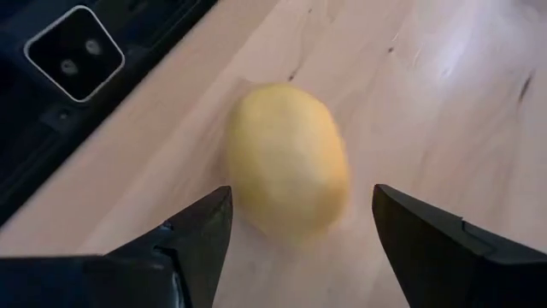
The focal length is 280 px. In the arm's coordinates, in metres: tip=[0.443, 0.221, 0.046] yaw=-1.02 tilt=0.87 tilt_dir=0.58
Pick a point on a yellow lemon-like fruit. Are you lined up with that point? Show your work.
Yellow lemon-like fruit: at (306, 205)
Where the gripper would land if lowered vertically: (301, 201)
Error right in the image ≈ 0.002 m
Error up in the image ≈ -0.003 m
Image right, in the arm's axes = (cos(yaw), sin(yaw)) = (cos(-1.02), sin(-1.02)) = (0.523, -0.852)
Image up, in the arm's axes = (-sin(yaw), cos(yaw)) = (0.852, 0.523)
Move = error right * image right + error up * image up = 0.002 * (0.523, -0.852) + (-0.003) * (0.852, 0.523) = (-0.002, -0.003) m
Target = tip + move = (0.443, 0.221) + (-0.002, -0.003) = (0.441, 0.218) m
Length of the move = sqrt((-0.002)^2 + (-0.003)^2) = 0.004 m
Lined up (within 0.02 m)? 0.004 < 0.02, so yes
